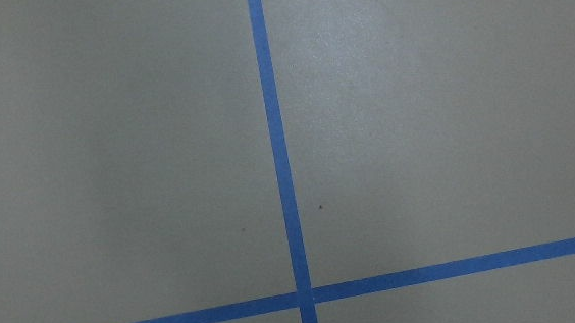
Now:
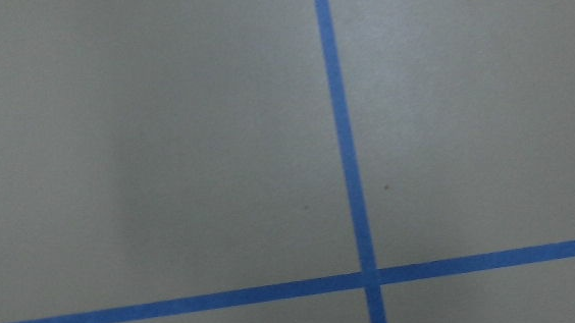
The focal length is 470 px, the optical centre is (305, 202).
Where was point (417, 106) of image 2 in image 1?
[350, 127]
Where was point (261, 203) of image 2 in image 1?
[199, 225]
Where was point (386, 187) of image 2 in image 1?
[321, 208]
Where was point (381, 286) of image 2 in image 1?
[316, 305]
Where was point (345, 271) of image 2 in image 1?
[281, 291]
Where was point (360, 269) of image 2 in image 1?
[295, 289]
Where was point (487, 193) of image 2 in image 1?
[417, 211]
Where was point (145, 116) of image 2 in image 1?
[84, 141]
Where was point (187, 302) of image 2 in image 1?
out of view
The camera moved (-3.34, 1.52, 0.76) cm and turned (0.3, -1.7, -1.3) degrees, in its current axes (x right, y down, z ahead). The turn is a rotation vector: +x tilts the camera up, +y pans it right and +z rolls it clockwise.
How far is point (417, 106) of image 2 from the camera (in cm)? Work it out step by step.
In image 1: (350, 127)
Lens distortion: small
Without the rotation = (350, 127) rotated by (-0.3, 1.7, 1.3) degrees = (366, 130)
Parallax in x = 366 - 417 = -51 px
Pixels from centre = 366 - 305 = 61 px
Depth = (focal length × move right - pixels from centre × move ahead) / parallax = (470 × (-3.34) - 61 × 0.76) / (-51) = (-1569.8 - 46.36) / (-51) = -1616.16 / (-51) = 31.7 cm
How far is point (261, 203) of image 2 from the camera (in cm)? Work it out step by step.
In image 1: (199, 225)
Lens distortion: small
Without the rotation = (199, 225) rotated by (-0.3, 1.7, 1.3) degrees = (213, 225)
Parallax in x = 213 - 261 = -48 px
Pixels from centre = 213 - 305 = -92 px
Depth = (focal length × move right - pixels from centre × move ahead) / parallax = (470 × (-3.34) - (-92) × 0.76) / (-48) = (-1569.8 - (-69.92)) / (-48) = -1499.88 / (-48) = 31.2 cm
